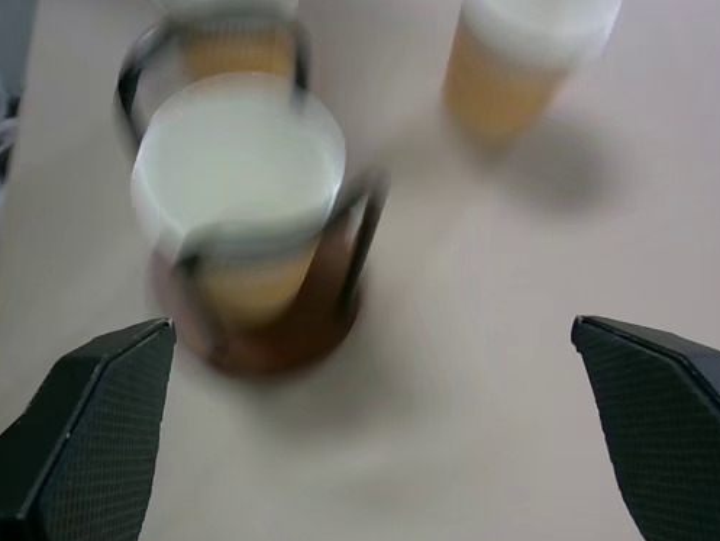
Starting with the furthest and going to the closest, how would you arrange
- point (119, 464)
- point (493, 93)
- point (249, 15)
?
1. point (493, 93)
2. point (249, 15)
3. point (119, 464)

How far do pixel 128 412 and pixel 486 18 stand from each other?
26.1cm

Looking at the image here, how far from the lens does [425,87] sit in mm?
355

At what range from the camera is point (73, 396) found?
6.6 centimetres

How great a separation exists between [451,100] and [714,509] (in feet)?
0.982

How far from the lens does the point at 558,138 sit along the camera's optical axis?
0.354 m

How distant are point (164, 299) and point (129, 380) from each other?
0.685 ft

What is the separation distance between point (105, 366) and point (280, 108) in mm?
149

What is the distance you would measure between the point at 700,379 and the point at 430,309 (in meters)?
0.222

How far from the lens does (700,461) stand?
7.3 centimetres

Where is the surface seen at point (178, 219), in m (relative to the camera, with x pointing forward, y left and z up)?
(0.177, 0.058, 0.016)

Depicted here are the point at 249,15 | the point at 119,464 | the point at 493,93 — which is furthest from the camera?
the point at 493,93

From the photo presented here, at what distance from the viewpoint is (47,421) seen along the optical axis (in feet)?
0.205

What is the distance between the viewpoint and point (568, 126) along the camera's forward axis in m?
0.358

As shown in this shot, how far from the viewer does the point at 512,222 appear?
32.7 cm

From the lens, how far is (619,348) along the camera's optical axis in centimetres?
9.3

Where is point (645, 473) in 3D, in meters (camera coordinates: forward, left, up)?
(0.085, -0.041, -0.029)

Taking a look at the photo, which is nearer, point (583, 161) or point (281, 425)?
point (281, 425)

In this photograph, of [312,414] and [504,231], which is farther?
[504,231]

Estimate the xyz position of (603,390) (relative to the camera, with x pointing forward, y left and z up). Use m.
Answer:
(0.098, -0.041, -0.020)

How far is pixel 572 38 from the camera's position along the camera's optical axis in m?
0.276

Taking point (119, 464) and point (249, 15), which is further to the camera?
point (249, 15)

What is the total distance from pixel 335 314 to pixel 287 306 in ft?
0.079
